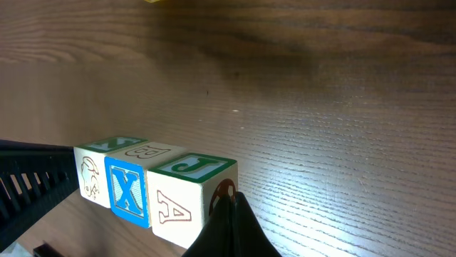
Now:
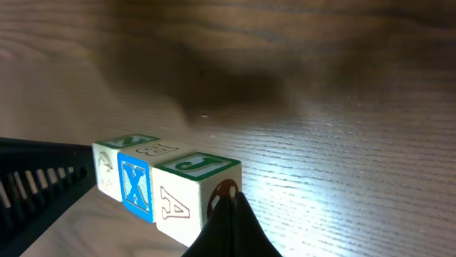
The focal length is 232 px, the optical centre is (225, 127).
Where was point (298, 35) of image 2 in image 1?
[317, 46]
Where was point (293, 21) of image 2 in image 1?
[312, 35]
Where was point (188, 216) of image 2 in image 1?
moved
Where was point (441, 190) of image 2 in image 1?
[432, 175]
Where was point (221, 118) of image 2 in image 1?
[249, 112]
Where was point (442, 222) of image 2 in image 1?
[432, 202]
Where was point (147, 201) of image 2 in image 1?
moved
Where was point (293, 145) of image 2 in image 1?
[309, 135]
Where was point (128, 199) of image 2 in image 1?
moved
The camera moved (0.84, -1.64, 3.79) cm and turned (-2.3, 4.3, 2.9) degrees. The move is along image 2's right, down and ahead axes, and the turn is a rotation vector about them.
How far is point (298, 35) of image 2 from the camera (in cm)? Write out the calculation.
In image 1: (317, 46)
Lens distortion: small
With the camera's turn undone = (317, 46) rotated by (2.3, -4.3, -2.9) degrees = (294, 34)
Disparity in x = 294 − 298 = -4 px, too small to triangulate
Depth by eye ≈ 14.7 cm
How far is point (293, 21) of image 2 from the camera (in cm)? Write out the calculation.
In image 1: (312, 35)
Lens distortion: small
With the camera's turn undone = (312, 35) rotated by (2.3, -4.3, -2.9) degrees = (289, 23)
Disparity in x = 289 − 293 = -4 px, too small to triangulate
Depth by eye ≈ 14.7 cm
